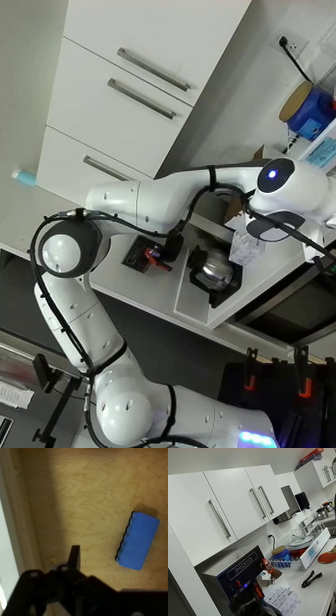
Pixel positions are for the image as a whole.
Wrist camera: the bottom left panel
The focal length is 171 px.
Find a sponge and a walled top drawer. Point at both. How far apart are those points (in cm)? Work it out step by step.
Sponge: at (137, 541), depth ≈ 32.3 cm
Walled top drawer: at (93, 494), depth ≈ 31.1 cm
Offset in the image plane ≈ 12.0 cm
Depth offset = 32.3 - 31.1 = 1.2 cm
Distance = sqrt(offset in the image plane^2 + depth offset^2) = sqrt(12.0^2 + 1.2^2) = 12.1 cm
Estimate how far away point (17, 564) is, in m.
0.18
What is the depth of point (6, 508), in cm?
17.1
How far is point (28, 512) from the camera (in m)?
0.27
